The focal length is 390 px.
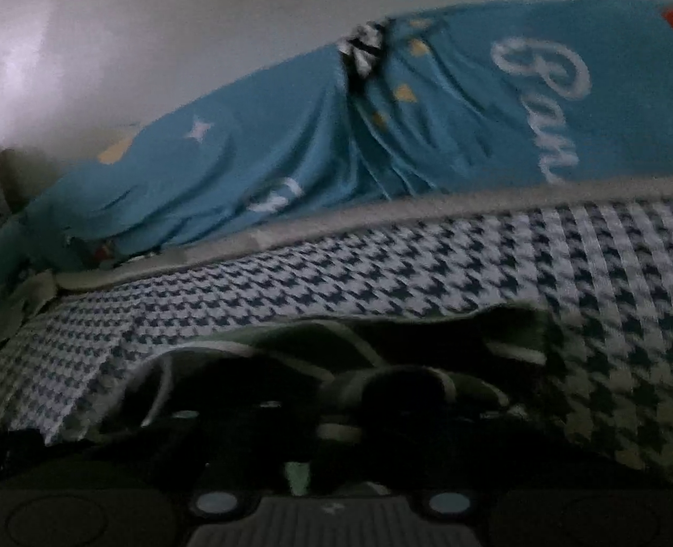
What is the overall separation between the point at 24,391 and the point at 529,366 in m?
0.512

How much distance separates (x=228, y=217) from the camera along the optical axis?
42.9cm

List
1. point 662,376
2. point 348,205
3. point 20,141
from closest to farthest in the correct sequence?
point 662,376
point 348,205
point 20,141

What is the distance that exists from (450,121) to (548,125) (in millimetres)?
84

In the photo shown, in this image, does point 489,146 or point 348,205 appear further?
point 348,205

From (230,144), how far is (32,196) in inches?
24.52

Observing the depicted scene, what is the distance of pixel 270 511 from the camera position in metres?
0.053

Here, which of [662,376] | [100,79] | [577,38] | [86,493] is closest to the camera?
[86,493]

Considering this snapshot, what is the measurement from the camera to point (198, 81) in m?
0.453

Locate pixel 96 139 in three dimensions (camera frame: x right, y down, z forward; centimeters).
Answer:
(-39.7, -22.8, 54.9)

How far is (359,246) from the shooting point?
33.1 centimetres

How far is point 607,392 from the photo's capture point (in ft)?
0.499

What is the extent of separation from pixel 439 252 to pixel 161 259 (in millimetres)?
344

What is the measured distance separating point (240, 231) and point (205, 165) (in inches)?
3.35

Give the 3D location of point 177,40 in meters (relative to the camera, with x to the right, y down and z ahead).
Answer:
(-0.205, -0.307, 0.425)

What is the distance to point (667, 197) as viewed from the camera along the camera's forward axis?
0.232 m

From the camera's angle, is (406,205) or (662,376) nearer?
(662,376)

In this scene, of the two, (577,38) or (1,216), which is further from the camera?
(1,216)

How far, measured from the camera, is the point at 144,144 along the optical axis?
44.8 centimetres

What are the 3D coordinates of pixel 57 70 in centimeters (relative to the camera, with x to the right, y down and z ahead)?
(-46.7, -35.1, 48.3)

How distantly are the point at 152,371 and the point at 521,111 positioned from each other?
12.58 inches

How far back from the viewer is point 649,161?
0.820ft

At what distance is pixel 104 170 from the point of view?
1.597 feet
